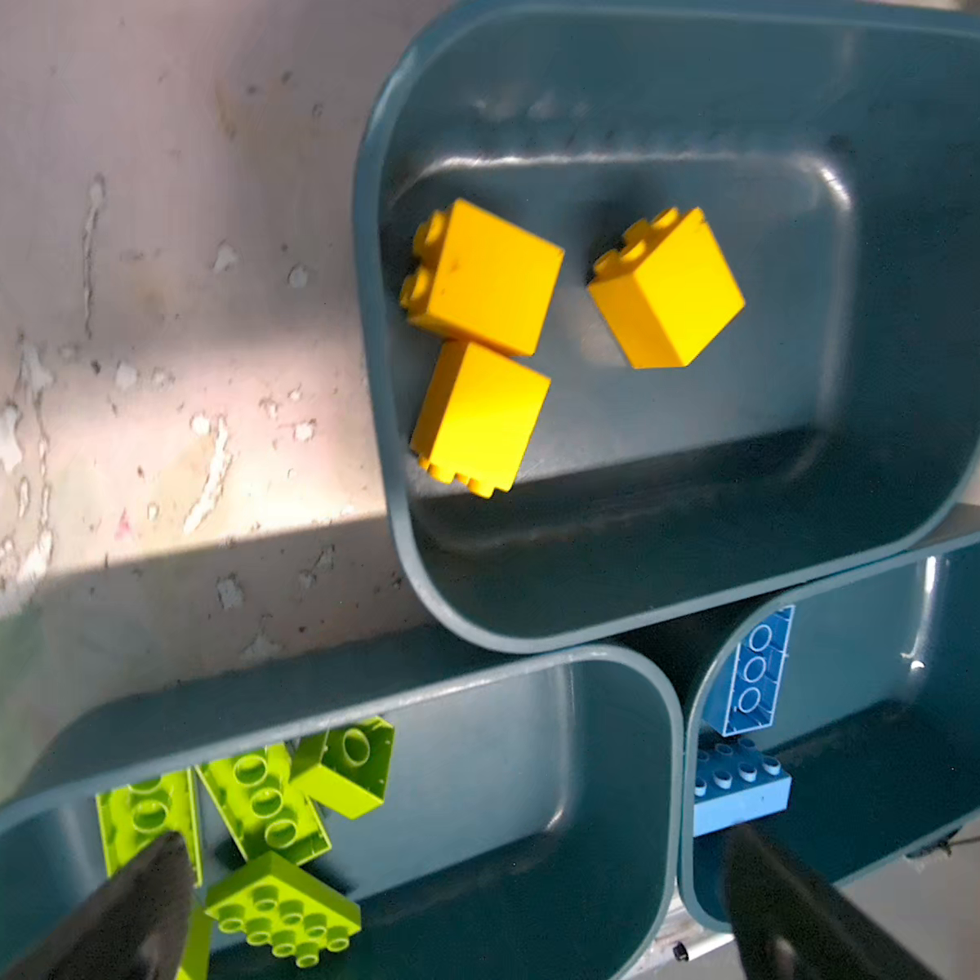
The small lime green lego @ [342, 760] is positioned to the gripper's left.
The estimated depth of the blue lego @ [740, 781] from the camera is 27.9 cm.
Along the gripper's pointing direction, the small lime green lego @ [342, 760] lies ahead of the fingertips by 8.5 cm.
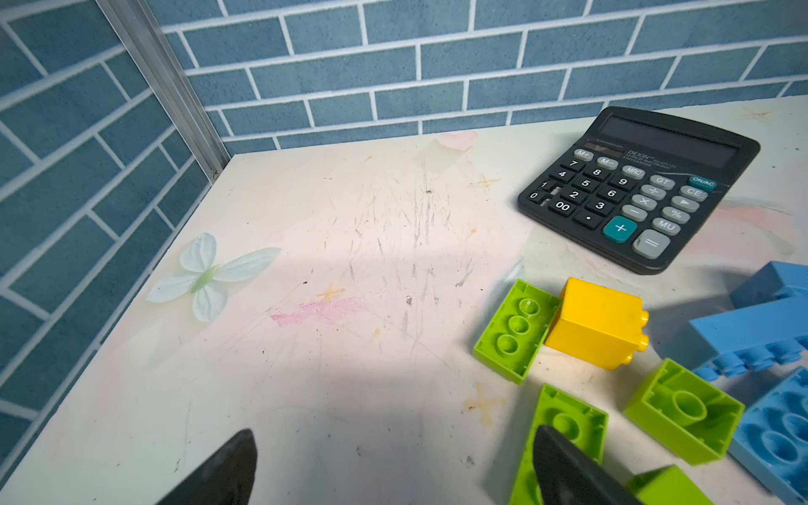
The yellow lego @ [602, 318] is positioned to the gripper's right.
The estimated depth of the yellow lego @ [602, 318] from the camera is 16.4 cm.
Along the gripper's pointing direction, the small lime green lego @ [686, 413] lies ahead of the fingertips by 3.6 cm.
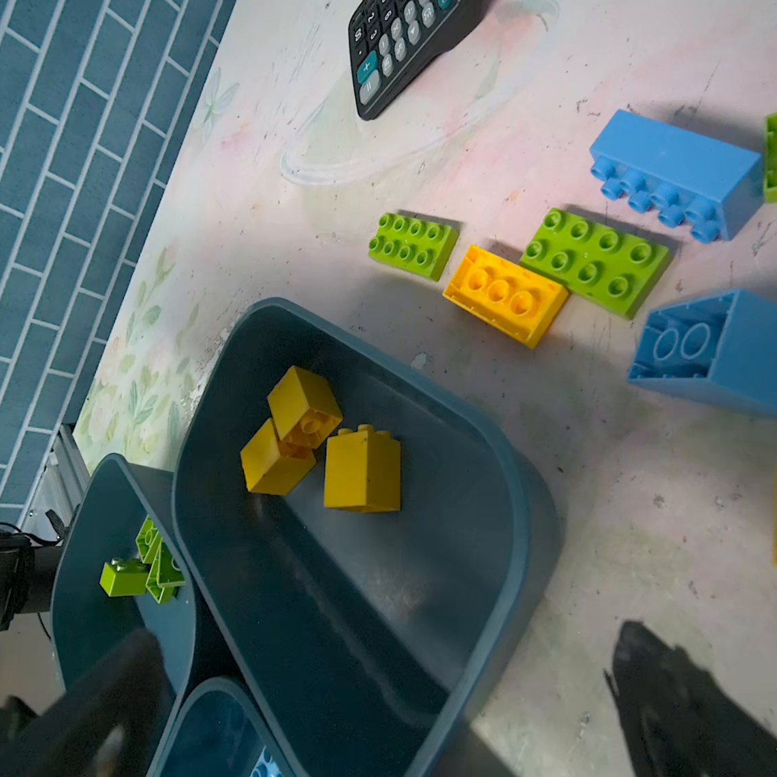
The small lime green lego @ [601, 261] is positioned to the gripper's right.
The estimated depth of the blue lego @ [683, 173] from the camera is 18.3 cm.
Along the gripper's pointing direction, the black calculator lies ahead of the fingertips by 35.1 cm.
